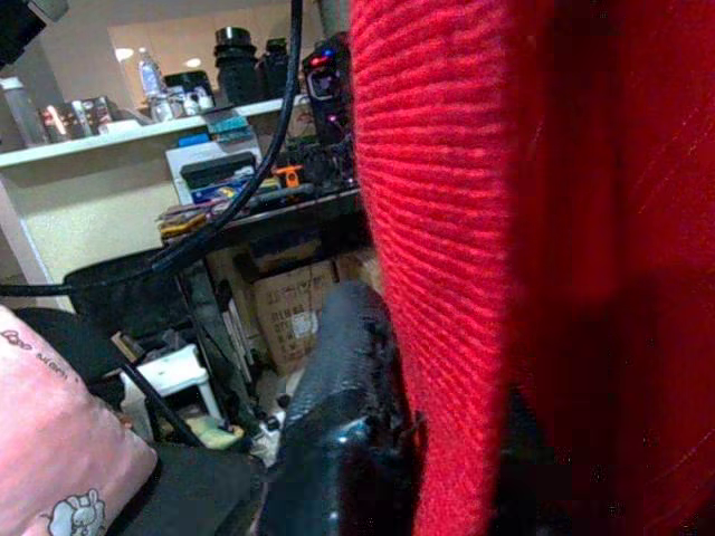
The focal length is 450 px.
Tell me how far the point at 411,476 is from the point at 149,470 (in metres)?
0.913

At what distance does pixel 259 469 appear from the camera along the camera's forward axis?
79.6 cm

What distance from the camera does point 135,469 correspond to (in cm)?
77.0

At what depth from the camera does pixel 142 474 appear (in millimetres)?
792

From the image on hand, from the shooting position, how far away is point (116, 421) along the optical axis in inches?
30.69

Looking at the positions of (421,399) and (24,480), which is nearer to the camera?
(421,399)

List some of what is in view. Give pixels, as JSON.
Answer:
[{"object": "red cloth", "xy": [504, 223]}]

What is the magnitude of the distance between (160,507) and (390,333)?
2.830ft

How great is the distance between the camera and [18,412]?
2.107 feet

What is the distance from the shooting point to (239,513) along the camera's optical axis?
73.9cm

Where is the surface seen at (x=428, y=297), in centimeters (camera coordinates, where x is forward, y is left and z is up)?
(6.1, -1.0, -0.5)

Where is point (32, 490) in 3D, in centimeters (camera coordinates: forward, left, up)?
(61.9, 44.0, -31.3)

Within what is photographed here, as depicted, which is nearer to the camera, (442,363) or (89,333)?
(442,363)

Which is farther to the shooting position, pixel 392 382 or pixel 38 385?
pixel 38 385

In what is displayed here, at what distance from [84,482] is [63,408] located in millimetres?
116

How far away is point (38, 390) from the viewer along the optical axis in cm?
67.8

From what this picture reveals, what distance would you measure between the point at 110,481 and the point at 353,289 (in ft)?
2.671

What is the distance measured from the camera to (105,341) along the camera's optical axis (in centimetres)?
89.2
